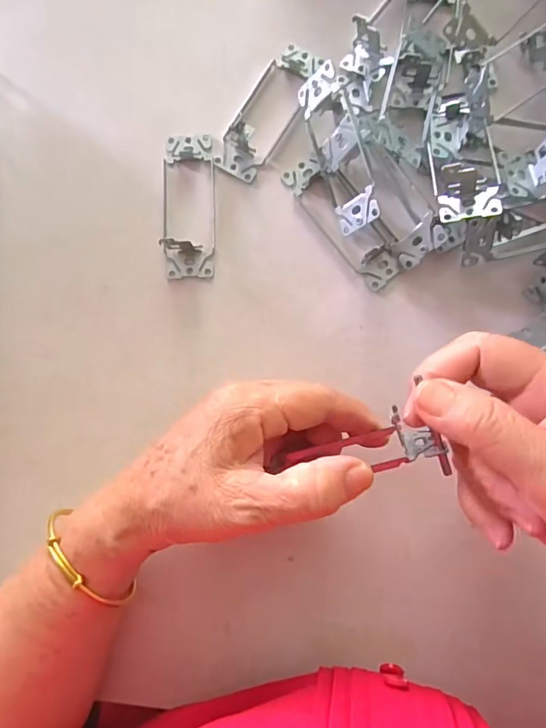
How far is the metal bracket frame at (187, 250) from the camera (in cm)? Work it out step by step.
Edge pixels: (188, 135), (187, 278)
Real size ≈ 9.9 cm
Size in pixels = √((188 - 187)² + (278 - 135)²) = 143 px
Focal length ≈ 470 px
Distance = focal length × real size / size in pixels = 470 × 9.9 / 143 = 32.5 cm
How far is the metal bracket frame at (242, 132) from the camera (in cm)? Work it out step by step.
Edge pixels: (309, 51), (230, 175)
Real size ≈ 10.3 cm
Size in pixels = √((309 - 230)² + (175 - 51)²) = 147 px
Distance = focal length × real size / size in pixels = 470 × 10.3 / 147 = 32.9 cm
